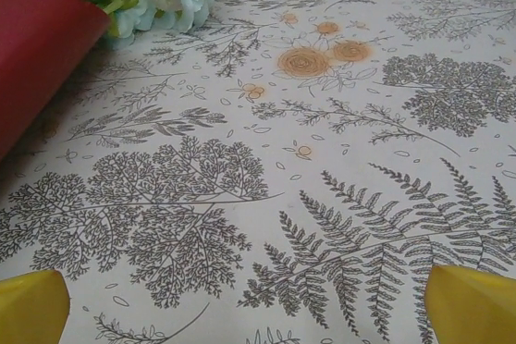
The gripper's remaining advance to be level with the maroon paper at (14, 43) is 134 mm.
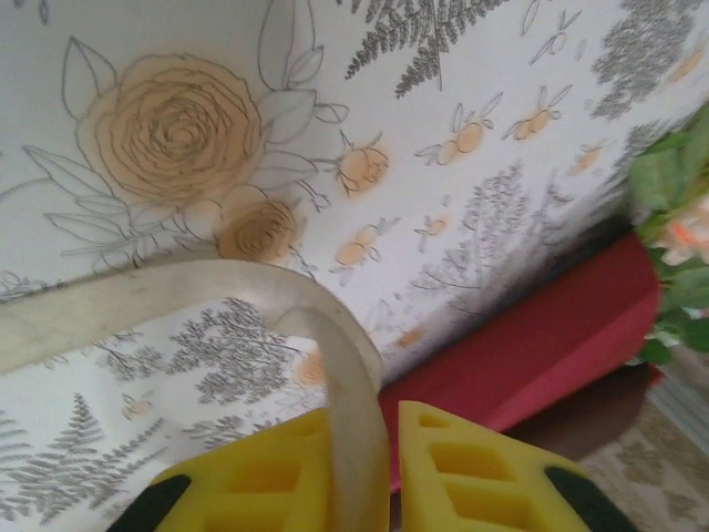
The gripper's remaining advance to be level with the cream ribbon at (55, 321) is 31 mm.
